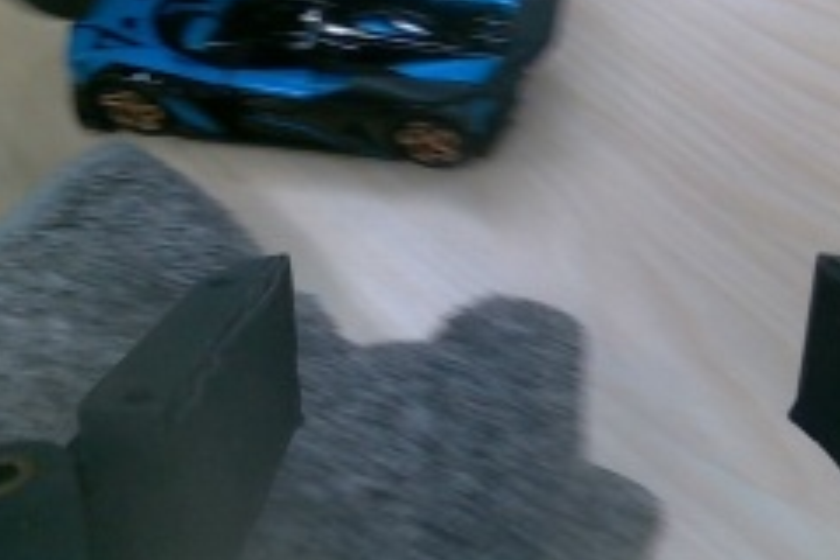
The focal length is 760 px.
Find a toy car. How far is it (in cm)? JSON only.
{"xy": [267, 43], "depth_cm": 21.4}
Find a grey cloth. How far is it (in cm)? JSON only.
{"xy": [446, 544], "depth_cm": 13.8}
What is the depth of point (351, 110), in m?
0.206
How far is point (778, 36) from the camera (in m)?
0.245
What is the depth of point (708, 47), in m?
0.243
